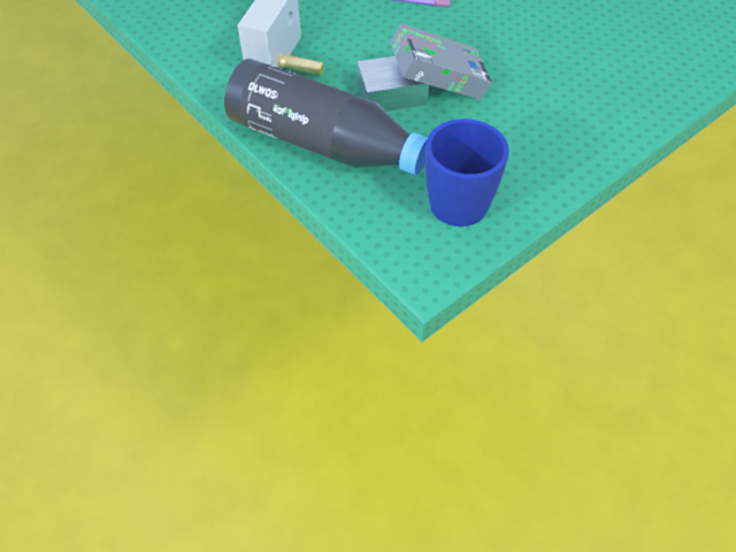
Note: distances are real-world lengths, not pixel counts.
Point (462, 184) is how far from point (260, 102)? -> 0.181 m
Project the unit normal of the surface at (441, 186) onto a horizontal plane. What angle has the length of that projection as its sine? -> 85 deg
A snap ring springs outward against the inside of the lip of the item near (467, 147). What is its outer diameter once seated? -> 0.053 m
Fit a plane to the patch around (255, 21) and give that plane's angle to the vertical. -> 90 deg
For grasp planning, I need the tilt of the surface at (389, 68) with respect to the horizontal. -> 0 deg
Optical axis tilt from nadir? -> 35 deg
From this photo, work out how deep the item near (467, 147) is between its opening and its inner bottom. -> 0.059 m
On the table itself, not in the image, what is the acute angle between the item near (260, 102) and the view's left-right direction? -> 27 deg
